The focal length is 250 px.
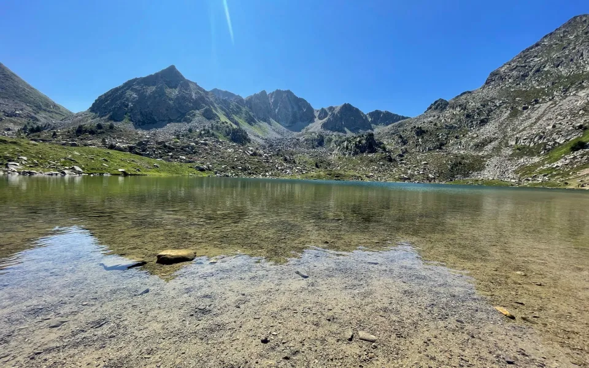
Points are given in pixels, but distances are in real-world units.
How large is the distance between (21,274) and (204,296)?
29.9ft

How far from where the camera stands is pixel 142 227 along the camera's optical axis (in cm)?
2162

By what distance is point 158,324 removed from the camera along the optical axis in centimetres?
789

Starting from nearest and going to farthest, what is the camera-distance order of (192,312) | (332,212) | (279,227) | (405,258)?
(192,312) → (405,258) → (279,227) → (332,212)

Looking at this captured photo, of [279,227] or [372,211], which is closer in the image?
[279,227]

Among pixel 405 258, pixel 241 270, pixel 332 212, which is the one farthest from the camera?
pixel 332 212

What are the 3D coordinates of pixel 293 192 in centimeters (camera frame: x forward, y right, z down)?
(7462, -28, 250)

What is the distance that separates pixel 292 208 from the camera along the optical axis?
1468 inches

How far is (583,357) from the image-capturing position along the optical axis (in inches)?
272

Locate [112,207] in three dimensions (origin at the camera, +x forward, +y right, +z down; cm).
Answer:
(3161, -2328, 294)

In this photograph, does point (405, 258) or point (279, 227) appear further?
point (279, 227)

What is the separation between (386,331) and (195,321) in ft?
20.5

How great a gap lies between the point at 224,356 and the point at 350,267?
886cm

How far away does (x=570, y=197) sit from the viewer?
79125 millimetres

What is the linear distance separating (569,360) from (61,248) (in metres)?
23.6

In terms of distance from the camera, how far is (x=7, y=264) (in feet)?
41.4

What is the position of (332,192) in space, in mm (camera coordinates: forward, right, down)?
(79125, 12089, 2654)

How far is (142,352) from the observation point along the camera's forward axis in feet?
21.5

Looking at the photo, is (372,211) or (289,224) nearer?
(289,224)

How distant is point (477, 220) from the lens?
31.7 m

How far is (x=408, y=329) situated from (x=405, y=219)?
24714mm

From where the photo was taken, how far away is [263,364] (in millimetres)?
6359

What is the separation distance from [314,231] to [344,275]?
1020 cm
